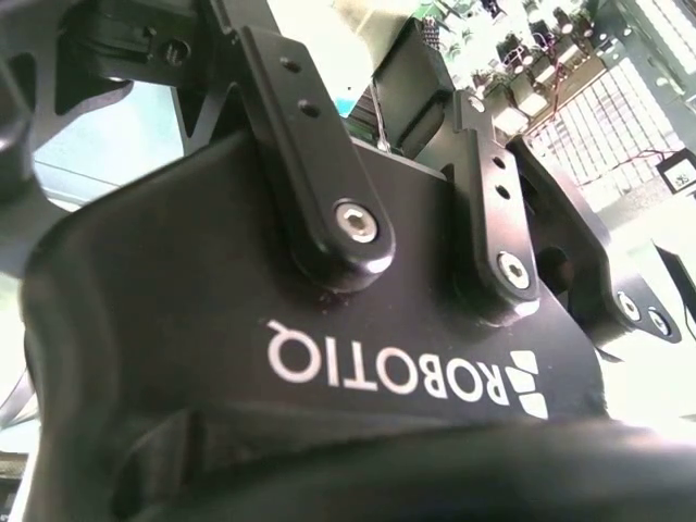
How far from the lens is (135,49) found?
0.375 ft

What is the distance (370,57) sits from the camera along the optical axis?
0.526 ft

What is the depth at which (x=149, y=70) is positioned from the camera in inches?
4.65

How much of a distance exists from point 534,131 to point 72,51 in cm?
29.8

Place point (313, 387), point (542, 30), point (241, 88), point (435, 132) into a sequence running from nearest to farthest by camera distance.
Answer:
point (313, 387) → point (241, 88) → point (435, 132) → point (542, 30)

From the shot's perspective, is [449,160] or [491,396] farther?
[449,160]

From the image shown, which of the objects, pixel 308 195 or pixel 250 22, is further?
pixel 250 22

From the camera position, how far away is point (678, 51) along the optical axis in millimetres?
237

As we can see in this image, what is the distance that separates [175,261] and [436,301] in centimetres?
4.9

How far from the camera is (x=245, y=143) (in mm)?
86

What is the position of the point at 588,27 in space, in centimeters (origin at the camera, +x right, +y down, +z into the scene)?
(16.3, -15.5, 28.5)

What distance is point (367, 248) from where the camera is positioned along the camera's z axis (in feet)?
0.240

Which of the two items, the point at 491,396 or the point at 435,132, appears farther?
the point at 435,132

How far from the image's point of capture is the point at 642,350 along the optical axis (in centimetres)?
11.1

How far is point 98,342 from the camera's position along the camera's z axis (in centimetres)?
5.6

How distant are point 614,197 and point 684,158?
42 millimetres

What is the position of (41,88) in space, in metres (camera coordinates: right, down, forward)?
(-0.076, -0.043, 0.106)

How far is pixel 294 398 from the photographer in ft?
0.204

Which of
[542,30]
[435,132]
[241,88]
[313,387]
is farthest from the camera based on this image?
[542,30]

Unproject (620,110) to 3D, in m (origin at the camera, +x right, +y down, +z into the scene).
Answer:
(0.172, -0.093, 0.266)

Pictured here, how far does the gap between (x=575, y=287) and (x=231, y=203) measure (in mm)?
97

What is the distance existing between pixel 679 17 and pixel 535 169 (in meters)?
0.199

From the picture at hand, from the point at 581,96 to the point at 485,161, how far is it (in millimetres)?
237
